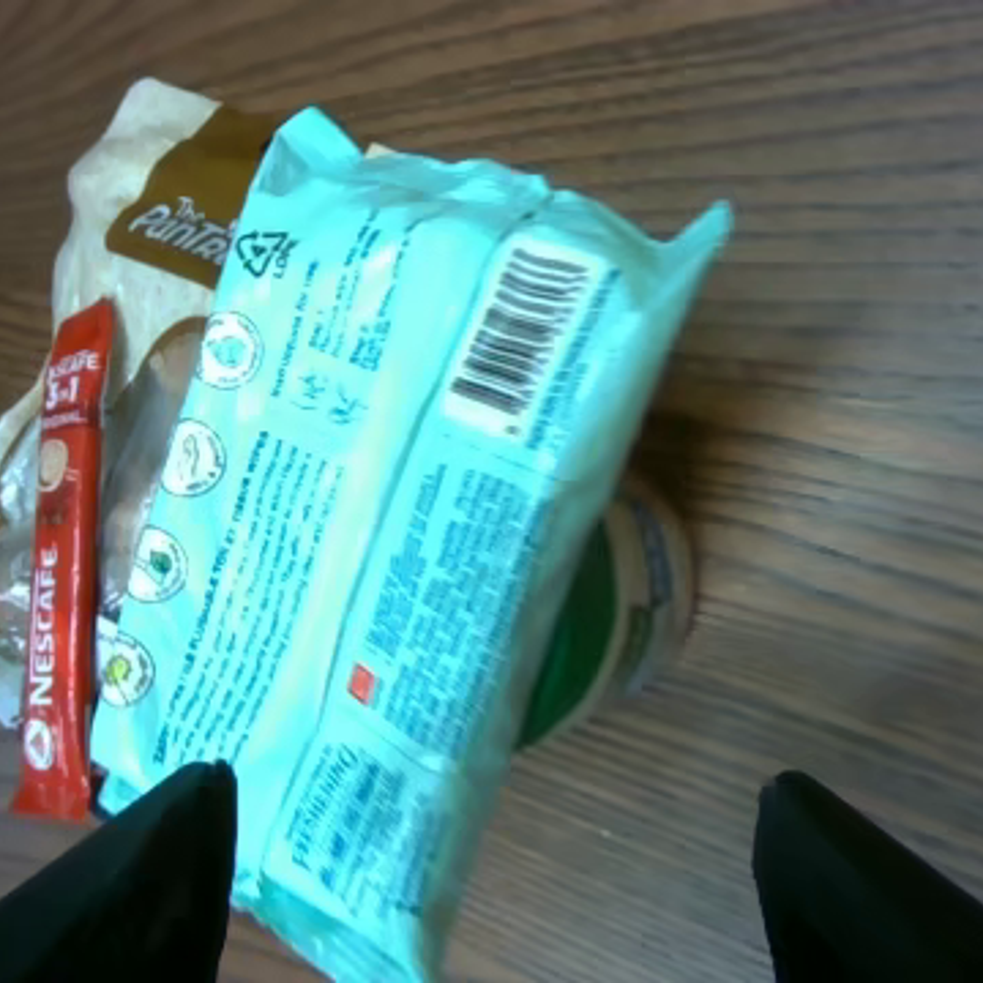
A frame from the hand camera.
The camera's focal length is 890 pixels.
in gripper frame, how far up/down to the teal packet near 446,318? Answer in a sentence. Shift 3.9 centimetres up.
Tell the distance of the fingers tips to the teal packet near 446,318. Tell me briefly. Looks like 7.1 centimetres.
